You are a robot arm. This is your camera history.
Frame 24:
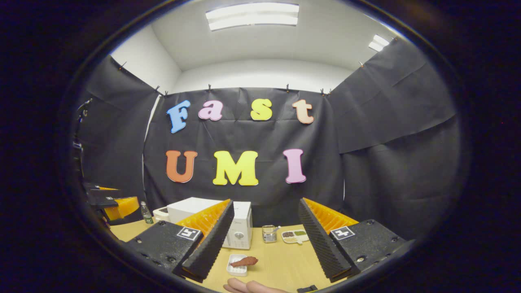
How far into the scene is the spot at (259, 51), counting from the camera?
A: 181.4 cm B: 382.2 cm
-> A
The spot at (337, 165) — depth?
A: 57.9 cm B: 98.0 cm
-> B
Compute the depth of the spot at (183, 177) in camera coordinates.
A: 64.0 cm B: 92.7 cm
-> B
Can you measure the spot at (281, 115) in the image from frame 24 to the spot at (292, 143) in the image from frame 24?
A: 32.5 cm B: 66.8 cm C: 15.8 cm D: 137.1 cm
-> A
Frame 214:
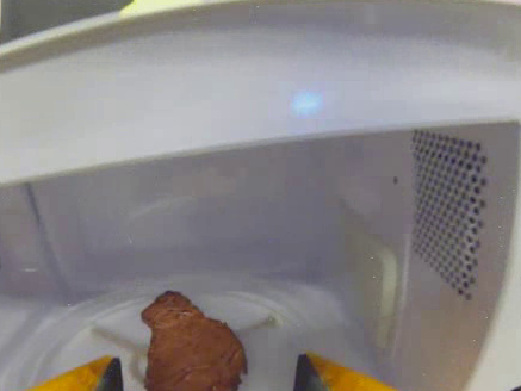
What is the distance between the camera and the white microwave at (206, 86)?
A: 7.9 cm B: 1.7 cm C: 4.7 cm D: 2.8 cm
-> A
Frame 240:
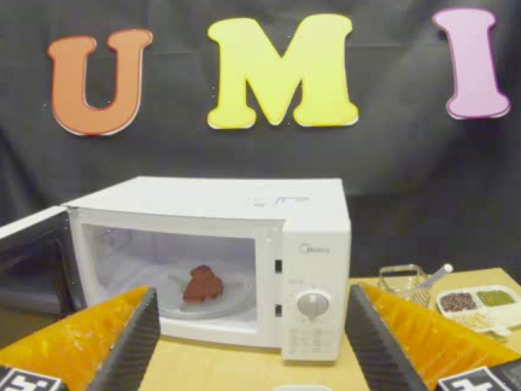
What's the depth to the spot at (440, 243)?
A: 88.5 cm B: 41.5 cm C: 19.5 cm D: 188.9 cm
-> A
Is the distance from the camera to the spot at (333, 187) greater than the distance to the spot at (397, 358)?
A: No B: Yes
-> B
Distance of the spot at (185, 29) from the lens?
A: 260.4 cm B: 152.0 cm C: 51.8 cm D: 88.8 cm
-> D
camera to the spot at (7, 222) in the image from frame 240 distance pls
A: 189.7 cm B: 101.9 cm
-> B
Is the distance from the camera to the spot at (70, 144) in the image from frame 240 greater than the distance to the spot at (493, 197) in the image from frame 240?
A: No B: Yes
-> B
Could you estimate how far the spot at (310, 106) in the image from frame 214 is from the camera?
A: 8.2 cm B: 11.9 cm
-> A
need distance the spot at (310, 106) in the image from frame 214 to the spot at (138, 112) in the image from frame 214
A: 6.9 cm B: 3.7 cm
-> B
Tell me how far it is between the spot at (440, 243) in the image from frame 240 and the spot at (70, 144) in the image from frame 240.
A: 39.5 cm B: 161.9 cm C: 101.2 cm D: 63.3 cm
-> C
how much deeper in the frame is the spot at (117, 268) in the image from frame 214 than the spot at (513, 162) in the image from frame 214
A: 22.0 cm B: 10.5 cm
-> A
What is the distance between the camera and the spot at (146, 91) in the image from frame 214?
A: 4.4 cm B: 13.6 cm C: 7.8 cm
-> C
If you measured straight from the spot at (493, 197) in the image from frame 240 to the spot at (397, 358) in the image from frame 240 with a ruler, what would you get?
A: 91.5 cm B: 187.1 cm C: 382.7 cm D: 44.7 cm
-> A
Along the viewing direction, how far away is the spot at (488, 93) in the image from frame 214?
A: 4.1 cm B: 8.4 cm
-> B
